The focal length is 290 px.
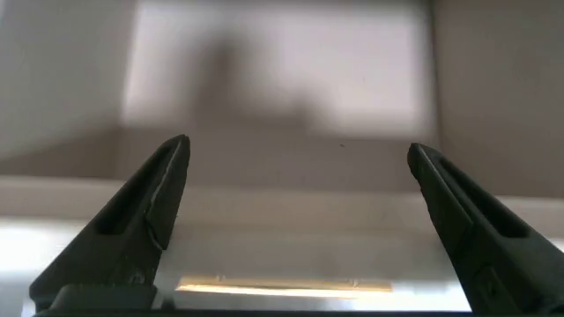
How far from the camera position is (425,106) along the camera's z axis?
28.7cm

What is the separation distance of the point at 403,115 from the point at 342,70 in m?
0.08

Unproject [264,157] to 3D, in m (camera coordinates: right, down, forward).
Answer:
(-0.015, -0.001, 0.281)

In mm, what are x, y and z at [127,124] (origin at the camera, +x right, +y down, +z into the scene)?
(-149, -32, 279)

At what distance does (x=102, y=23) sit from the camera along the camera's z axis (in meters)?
0.25

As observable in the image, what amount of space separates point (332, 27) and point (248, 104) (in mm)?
113

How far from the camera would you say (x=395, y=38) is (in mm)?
288

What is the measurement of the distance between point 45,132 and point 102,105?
0.204ft

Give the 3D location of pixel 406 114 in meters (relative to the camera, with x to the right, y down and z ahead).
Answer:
(0.126, -0.043, 0.287)

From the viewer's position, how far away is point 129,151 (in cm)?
27.0

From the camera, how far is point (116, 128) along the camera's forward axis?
0.884 feet

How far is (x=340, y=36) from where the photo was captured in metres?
0.29

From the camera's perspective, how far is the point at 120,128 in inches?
10.82

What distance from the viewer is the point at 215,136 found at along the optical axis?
0.928ft

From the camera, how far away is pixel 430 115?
0.29 metres

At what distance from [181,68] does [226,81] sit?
48 mm

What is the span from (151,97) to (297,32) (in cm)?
16.0

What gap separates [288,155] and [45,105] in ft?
0.64
